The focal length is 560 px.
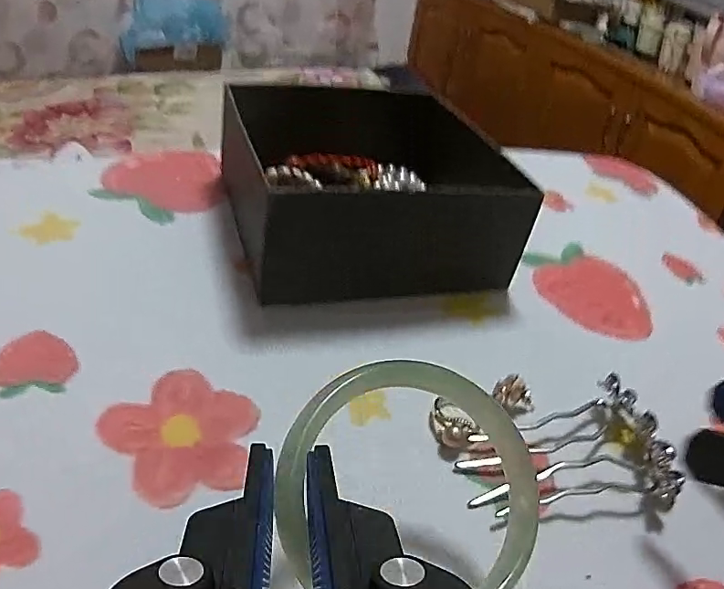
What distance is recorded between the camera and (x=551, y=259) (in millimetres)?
313

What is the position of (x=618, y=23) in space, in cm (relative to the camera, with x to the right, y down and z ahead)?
(89.1, -91.4, 160.3)

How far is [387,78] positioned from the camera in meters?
1.45

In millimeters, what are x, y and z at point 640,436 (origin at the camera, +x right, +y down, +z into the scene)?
(119, 57, 210)

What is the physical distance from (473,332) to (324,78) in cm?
126.6

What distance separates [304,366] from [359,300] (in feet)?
0.16

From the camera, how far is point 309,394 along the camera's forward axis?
20.4cm

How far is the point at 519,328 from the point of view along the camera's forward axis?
10.16 inches

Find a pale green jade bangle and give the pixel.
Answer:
[406, 378]

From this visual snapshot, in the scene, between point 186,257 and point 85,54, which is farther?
point 85,54

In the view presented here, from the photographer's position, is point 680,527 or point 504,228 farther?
point 504,228

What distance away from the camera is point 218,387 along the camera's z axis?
197 mm

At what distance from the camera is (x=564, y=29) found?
60.52 inches

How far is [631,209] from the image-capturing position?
401mm

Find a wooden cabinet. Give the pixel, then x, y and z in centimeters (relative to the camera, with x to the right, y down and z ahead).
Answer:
(657, 113), at (78.5, -47.4, 127.4)

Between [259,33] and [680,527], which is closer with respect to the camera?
[680,527]

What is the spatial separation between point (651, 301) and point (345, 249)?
0.20 m

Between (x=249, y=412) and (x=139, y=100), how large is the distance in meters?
1.12

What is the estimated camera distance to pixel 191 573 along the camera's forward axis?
7.2cm
